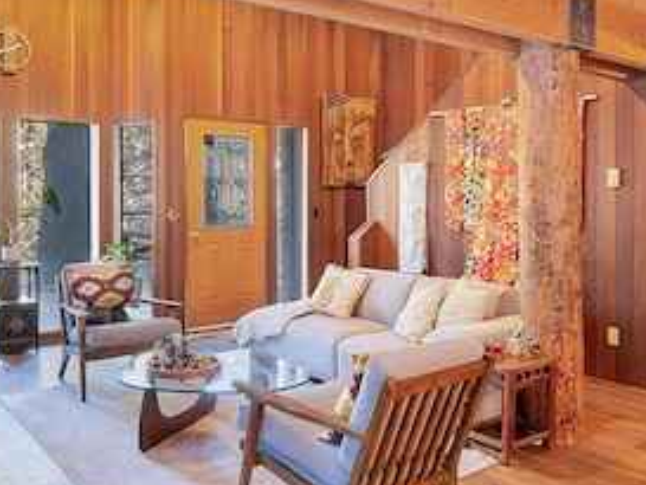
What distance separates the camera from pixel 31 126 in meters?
7.35

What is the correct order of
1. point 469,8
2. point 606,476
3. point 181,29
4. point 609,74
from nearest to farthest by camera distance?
point 469,8
point 606,476
point 609,74
point 181,29

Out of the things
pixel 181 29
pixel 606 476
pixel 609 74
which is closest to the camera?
pixel 606 476

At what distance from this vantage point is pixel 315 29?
7.88 m

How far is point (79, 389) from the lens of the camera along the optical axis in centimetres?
491

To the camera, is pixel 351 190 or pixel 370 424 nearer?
pixel 370 424

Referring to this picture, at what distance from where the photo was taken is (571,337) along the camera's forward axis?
13.1ft

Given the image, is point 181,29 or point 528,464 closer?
point 528,464

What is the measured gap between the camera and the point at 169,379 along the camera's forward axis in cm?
391

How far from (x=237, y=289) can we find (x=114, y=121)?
213cm

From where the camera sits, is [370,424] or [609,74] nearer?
[370,424]

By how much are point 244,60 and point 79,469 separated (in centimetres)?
481

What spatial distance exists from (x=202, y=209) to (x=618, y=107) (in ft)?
13.2

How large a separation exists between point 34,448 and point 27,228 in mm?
3248

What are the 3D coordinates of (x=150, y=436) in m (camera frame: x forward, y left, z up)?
(3.90, 0.92, -1.00)

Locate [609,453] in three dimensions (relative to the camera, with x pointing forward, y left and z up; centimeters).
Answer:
(399, -152, -109)

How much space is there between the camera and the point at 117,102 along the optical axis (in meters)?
6.85

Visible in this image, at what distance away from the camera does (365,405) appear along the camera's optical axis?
8.67 ft

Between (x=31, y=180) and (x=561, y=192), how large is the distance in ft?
18.7

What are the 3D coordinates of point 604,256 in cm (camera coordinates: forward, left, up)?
(514, -201, -7)

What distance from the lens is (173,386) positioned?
3.85m

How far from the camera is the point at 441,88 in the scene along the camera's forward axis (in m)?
8.48

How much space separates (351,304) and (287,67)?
3390mm
